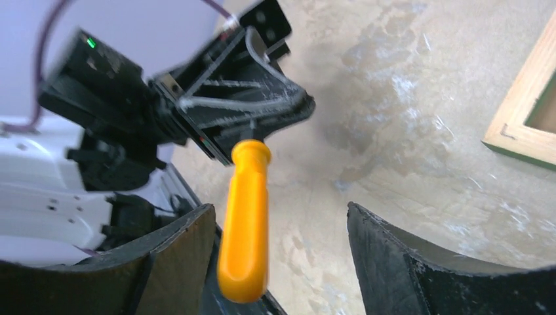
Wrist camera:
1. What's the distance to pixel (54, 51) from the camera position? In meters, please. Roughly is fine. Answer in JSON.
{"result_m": 0.56}
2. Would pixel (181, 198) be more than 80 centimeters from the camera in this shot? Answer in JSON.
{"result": false}
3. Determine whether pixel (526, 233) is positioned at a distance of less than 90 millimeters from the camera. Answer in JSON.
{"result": false}
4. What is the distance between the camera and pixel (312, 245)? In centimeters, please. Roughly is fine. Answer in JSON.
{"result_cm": 28}
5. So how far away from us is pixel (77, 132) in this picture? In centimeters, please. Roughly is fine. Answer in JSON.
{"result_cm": 27}
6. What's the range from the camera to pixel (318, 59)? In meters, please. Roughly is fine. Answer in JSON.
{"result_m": 0.34}
